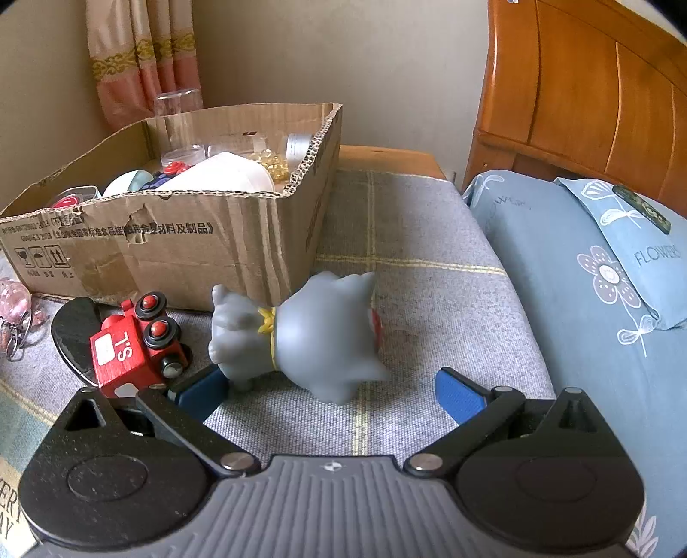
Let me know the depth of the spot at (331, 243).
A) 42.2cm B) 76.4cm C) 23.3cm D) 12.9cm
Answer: C
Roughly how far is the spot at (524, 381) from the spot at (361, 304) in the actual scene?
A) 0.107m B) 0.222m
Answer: A
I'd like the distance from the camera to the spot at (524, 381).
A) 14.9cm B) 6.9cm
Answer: A
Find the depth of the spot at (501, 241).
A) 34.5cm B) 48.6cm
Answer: B
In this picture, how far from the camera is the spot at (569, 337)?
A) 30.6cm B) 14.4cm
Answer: A
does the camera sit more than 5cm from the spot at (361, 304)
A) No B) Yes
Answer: B
